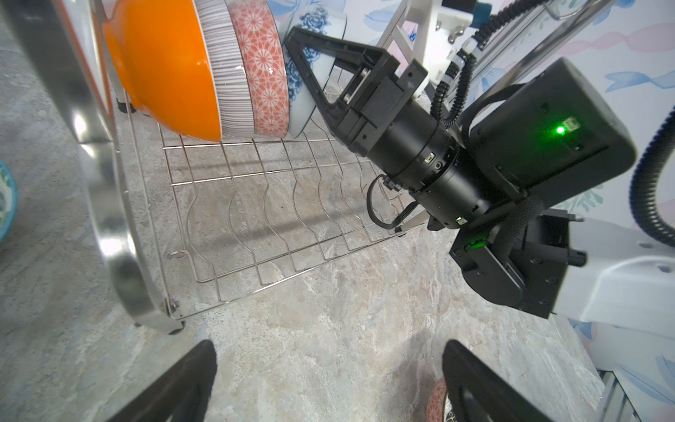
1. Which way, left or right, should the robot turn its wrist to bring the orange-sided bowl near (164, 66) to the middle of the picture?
left
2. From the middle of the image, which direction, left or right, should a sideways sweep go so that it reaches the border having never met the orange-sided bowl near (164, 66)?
right
